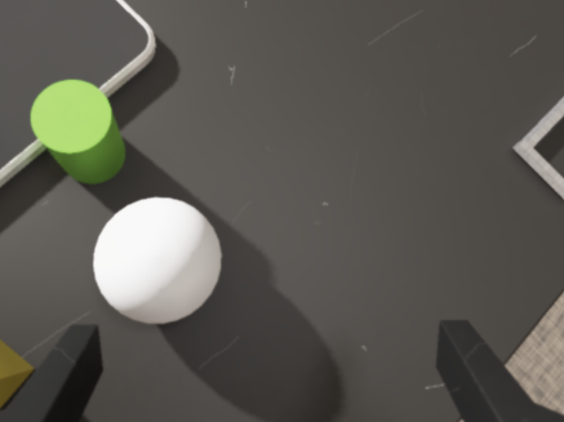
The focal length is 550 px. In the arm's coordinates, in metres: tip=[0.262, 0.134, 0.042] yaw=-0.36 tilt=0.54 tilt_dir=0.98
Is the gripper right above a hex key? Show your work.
Hex key: pixel (560, 112)
Spot straight below the gripper: (244, 338)
Gap right in the image ≈ 0.131 m
Gap up in the image ≈ 0.088 m
Image right, in the arm's axes = (cos(yaw), sin(yaw)) = (cos(-0.36), sin(-0.36)) = (0.936, -0.352)
Image up, in the arm's axes = (-sin(yaw), cos(yaw)) = (0.352, 0.936)
Move = gap right · image right + gap up · image up = 0.131 · (0.936, -0.352) + 0.088 · (0.352, 0.936) = (0.154, 0.036) m
Goal = tip + move = (0.262, 0.134) + (0.154, 0.036) = (0.416, 0.170) m
Distance to move = √(0.154² + 0.036²) = 0.158 m
Lined up (within 0.02 m)? 0.158 ≥ 0.02, so no
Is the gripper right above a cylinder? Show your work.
Cylinder: pixel (79, 130)
Spot straight below the gripper: (244, 338)
Gap right in the image ≈ -0.053 m
Gap up in the image ≈ 0.062 m
Image right, in the arm's axes = (cos(yaw), sin(yaw)) = (cos(-0.36), sin(-0.36)) = (0.936, -0.352)
Image up, in the arm's axes = (-sin(yaw), cos(yaw)) = (0.352, 0.936)
Move = gap right · image right + gap up · image up = -0.053 · (0.936, -0.352) + 0.062 · (0.352, 0.936) = (-0.028, 0.077) m
Goal = tip + move = (0.262, 0.134) + (-0.028, 0.077) = (0.234, 0.211) m
Distance to move = √((-0.028)² + 0.077²) = 0.082 m
Lined up (within 0.02 m)? 0.082 ≥ 0.02, so no
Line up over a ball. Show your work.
Ball: pixel (158, 261)
Spot straight below the gripper: (244, 338)
Gap right in the image ≈ -0.029 m
Gap up in the image ≈ 0.022 m
Image right, in the arm's axes = (cos(yaw), sin(yaw)) = (cos(-0.36), sin(-0.36)) = (0.936, -0.352)
Image up, in the arm's axes = (-sin(yaw), cos(yaw)) = (0.352, 0.936)
Move = gap right · image right + gap up · image up = -0.029 · (0.936, -0.352) + 0.022 · (0.352, 0.936) = (-0.019, 0.031) m
Goal = tip + move = (0.262, 0.134) + (-0.019, 0.031) = (0.243, 0.165) m
Distance to move = √((-0.019)² + 0.031²) = 0.036 m
Lined up before moving (within 0.02 m)? 0.036 ≥ 0.02, so no
